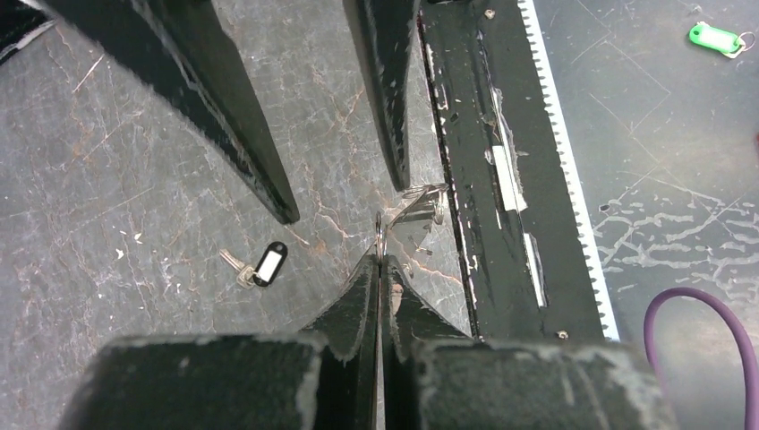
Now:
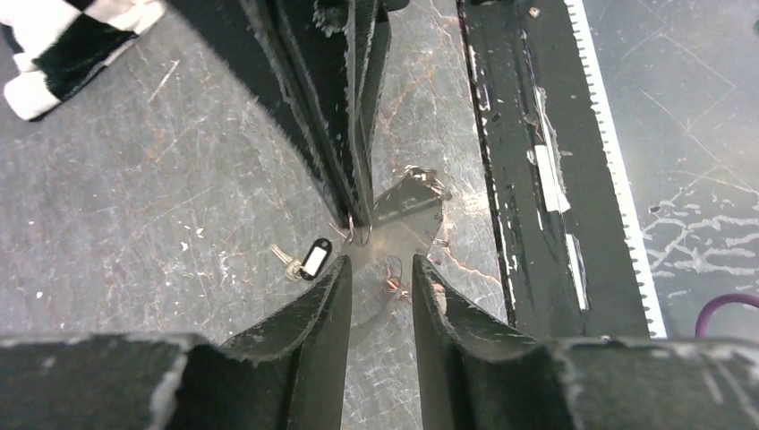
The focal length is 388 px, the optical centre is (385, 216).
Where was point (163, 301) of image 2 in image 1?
[94, 316]
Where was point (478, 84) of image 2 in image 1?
[436, 83]
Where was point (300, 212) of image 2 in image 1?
[252, 214]
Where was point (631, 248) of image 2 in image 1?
[584, 245]
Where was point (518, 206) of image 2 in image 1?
[477, 206]
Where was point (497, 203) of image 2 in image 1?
[456, 203]
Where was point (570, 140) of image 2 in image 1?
[526, 140]
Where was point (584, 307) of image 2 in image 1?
[541, 304]
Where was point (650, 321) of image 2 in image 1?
[602, 315]
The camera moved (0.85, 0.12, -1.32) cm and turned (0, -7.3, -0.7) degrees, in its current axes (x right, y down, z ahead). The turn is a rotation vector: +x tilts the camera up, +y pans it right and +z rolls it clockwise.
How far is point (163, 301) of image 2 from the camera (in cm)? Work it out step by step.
In image 1: (94, 316)
Lens distortion: small
Corrected for the turn = (94, 316) rotated by (0, 7.3, 0.7) degrees = (164, 305)
Disparity in y = 305 - 301 = 4 px, too small to triangulate
Estimated depth ≈ 43.9 cm
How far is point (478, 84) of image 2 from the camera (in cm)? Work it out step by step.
In image 1: (436, 83)
Lens distortion: small
Corrected for the turn = (436, 83) rotated by (0, 7.3, 0.7) degrees = (489, 81)
Disparity in x = 489 - 478 = 11 px
Pixels from centre = 489 - 385 = 104 px
Depth = (focal length * move right - pixels from centre * move ahead) / disparity = (388 * 0.85 - 104 * (-1.32)) / 11 = (329.8 - (-137.28)) / 11 = 467.08 / 11 = 42.5 cm
